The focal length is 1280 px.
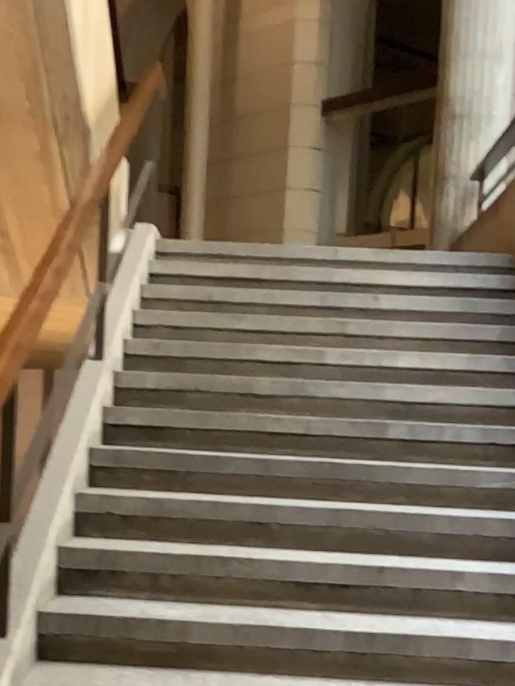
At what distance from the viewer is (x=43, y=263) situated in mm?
3967

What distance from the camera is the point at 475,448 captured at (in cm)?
483

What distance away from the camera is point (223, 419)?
4.98 meters

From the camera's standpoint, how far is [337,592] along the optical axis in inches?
156

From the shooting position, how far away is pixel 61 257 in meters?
3.98

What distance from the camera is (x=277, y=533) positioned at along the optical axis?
4.25 meters

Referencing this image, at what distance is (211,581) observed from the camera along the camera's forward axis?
13.1 ft

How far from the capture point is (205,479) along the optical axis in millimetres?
4561

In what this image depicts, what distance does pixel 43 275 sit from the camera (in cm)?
394
